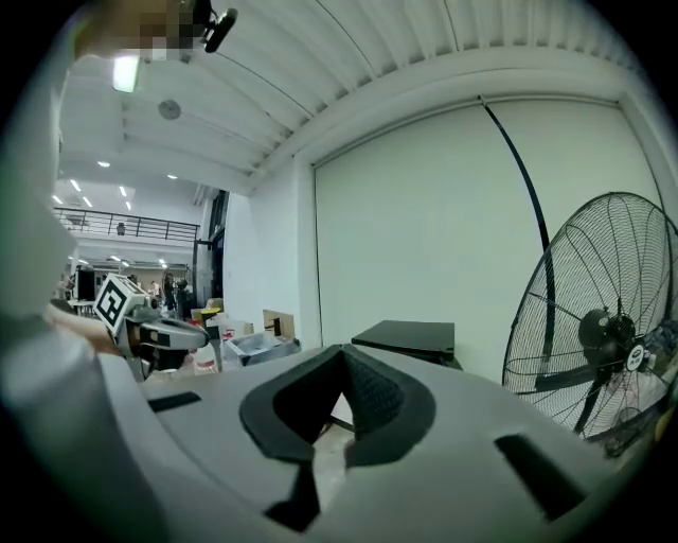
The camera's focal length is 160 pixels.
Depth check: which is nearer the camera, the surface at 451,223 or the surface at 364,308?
The surface at 451,223.
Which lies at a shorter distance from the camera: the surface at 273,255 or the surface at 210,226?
The surface at 273,255.
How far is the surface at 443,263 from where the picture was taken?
0.91 m.
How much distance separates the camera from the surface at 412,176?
1.03 m.
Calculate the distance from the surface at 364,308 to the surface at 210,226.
6.96 m.
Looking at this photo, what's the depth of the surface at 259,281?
1.84 m.
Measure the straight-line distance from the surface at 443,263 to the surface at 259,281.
1.91 m.
